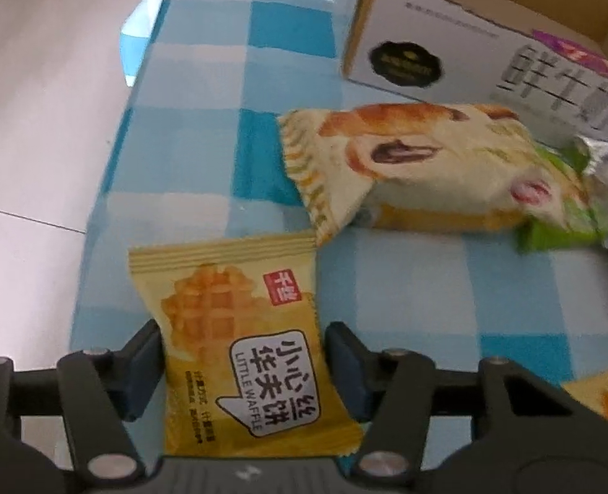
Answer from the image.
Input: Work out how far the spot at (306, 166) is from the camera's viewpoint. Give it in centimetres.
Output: Roughly 19.1 centimetres
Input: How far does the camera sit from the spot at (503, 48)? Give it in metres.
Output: Roughly 0.212 metres
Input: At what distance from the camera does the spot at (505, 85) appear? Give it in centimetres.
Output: Roughly 23.2 centimetres
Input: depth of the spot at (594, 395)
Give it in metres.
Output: Roughly 0.170 metres
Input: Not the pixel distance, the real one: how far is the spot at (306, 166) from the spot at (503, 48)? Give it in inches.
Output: Roughly 5.1 inches
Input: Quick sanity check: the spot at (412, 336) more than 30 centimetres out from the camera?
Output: Nope
